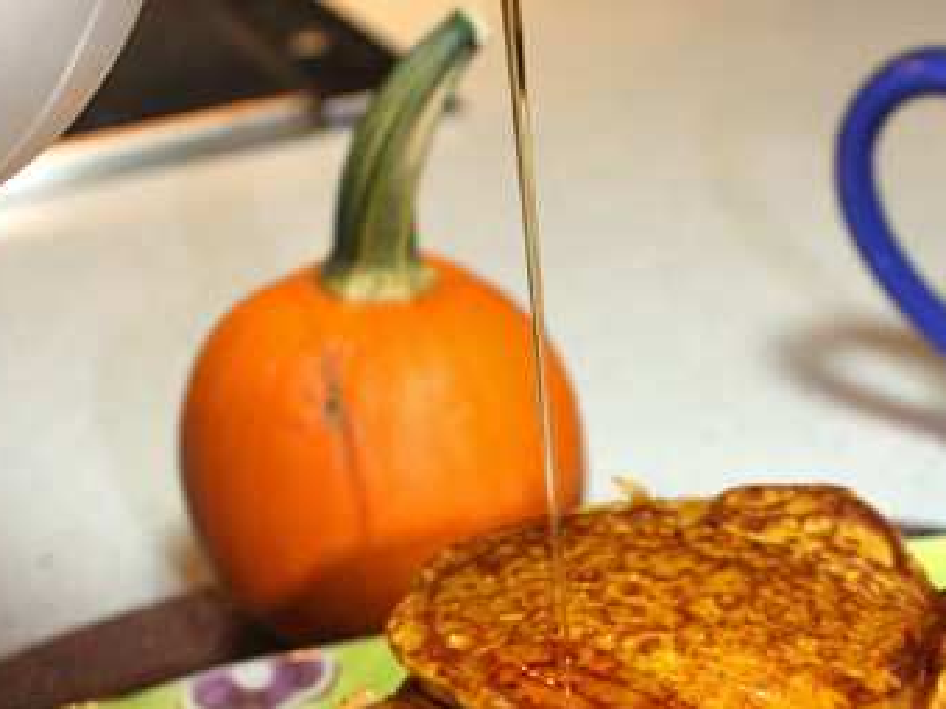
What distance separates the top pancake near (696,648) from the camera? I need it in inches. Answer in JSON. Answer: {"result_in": 16.1}
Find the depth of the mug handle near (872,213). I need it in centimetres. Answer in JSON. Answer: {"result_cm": 63.1}
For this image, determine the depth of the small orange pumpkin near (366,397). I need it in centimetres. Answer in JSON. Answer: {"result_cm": 52.9}
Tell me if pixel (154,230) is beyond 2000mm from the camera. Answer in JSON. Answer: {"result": false}
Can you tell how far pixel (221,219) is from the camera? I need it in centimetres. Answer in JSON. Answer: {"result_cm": 79.1}
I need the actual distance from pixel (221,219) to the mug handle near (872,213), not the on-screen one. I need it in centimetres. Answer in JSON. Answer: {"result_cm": 23.0}
